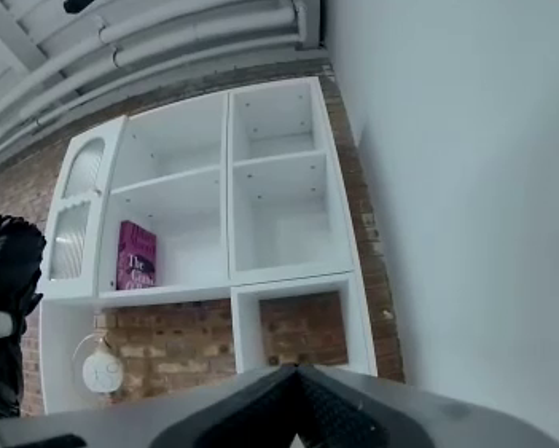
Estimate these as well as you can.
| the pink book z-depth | 29.7 inches |
